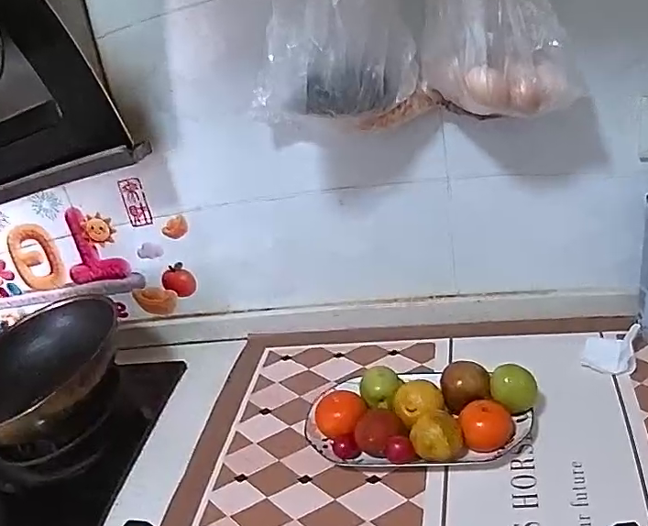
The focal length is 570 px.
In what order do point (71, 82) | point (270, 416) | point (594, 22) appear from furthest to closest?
point (270, 416)
point (71, 82)
point (594, 22)

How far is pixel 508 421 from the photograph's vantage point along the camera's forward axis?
23.32 inches

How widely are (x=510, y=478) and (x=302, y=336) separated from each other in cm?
43.2

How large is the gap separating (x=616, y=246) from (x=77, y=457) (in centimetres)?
83.5

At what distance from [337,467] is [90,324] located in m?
0.454

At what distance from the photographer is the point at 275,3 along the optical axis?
58.6 cm

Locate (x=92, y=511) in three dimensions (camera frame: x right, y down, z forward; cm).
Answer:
(-31.2, 30.9, 64.8)

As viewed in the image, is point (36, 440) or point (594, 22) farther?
point (36, 440)

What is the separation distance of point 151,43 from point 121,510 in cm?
62.6

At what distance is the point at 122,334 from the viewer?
99.4 cm

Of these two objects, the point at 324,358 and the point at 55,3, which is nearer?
the point at 55,3

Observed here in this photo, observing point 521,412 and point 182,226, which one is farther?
point 182,226

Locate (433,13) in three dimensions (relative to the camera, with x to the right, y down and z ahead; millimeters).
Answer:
(118, -293, 603)

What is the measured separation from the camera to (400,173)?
2.521ft

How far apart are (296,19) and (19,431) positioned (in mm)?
593

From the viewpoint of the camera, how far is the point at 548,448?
59.6 centimetres

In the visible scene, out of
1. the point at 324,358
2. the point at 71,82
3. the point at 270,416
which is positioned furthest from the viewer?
the point at 324,358

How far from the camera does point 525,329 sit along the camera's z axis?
80.6 centimetres

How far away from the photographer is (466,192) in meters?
0.761

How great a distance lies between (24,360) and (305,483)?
1.752ft

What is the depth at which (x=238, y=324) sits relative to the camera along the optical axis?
3.066 feet

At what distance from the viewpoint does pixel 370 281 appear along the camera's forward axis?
0.863m

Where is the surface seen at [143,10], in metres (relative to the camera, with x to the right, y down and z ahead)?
(-0.252, -0.359, 0.709)
